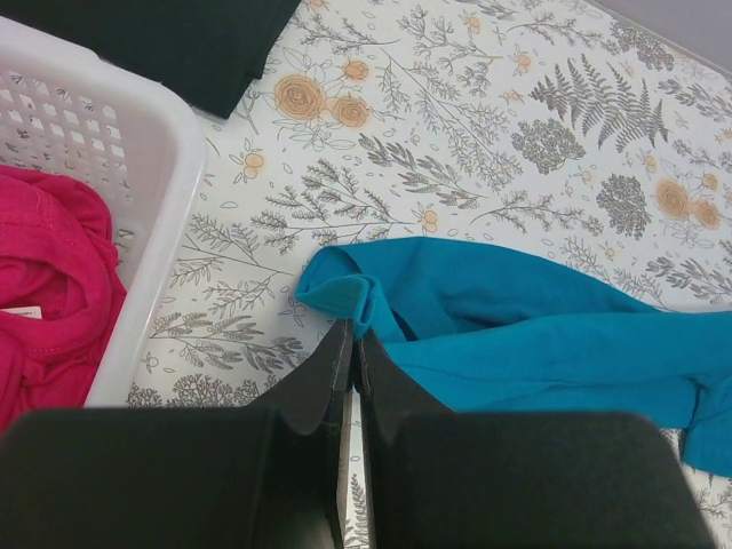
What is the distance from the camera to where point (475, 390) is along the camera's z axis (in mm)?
302

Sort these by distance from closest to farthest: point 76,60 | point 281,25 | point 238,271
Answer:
point 76,60, point 238,271, point 281,25

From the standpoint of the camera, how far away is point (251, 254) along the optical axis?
0.306 meters

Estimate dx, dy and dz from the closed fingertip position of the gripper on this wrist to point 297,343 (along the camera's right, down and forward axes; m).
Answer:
(-0.038, 0.025, 0.151)

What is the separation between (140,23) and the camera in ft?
1.018

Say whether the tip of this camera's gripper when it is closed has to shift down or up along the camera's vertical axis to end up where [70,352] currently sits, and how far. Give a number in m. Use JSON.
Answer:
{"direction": "down", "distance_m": 0.022}

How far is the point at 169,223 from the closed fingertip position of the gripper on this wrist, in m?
0.101

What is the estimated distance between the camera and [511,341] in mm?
308

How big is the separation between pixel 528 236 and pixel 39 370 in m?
0.347

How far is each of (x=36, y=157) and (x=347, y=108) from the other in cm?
21.2

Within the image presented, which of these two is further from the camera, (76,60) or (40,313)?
(40,313)

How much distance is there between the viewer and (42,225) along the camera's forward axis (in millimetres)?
242

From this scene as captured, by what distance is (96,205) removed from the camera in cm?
26.5

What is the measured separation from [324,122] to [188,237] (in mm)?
135

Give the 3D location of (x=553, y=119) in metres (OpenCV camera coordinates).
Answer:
(0.178, -0.144, 0.404)

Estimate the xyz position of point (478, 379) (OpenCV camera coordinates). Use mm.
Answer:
(82, 68, 301)

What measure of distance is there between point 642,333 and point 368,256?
22.1 cm

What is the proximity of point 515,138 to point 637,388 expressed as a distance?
22.7 centimetres

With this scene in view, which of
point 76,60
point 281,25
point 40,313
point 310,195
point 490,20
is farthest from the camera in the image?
point 490,20

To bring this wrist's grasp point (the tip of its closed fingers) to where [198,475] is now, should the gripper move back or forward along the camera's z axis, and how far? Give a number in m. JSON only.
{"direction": "back", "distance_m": 0.119}

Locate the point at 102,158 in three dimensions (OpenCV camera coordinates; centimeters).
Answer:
(-13.9, -6.6, 24.3)

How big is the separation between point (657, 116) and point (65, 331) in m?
0.533

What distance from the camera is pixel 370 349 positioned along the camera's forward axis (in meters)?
0.115

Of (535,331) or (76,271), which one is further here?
(535,331)

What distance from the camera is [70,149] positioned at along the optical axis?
0.792 ft

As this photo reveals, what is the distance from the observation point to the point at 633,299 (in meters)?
0.363

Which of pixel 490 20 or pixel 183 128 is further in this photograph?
pixel 490 20
